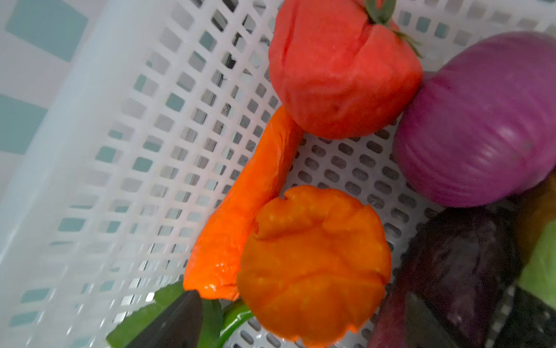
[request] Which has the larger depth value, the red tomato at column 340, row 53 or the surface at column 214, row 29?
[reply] The surface at column 214, row 29.
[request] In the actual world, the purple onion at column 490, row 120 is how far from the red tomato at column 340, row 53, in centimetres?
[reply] 5.8 cm.
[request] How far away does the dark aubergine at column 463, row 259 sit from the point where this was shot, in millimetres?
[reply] 95 mm.
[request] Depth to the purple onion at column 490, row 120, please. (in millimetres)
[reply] 77 mm.
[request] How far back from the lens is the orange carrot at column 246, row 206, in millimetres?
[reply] 143 mm.
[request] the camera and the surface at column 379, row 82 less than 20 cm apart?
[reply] Yes.
